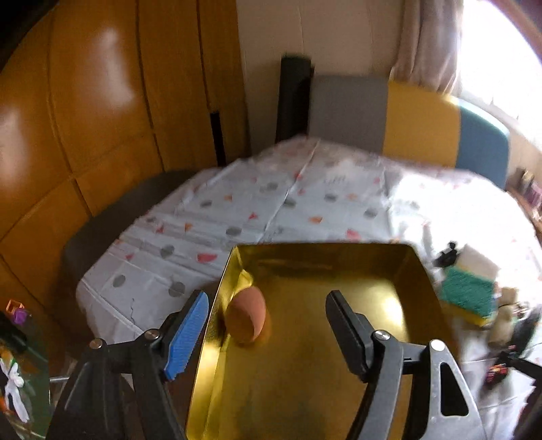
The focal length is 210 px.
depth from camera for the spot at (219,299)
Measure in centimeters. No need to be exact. 23
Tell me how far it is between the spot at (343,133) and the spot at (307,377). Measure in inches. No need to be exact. 38
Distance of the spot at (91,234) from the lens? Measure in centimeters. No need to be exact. 45
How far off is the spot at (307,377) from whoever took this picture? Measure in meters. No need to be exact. 0.19
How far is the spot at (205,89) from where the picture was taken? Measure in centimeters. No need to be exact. 86
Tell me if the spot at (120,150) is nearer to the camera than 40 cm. no
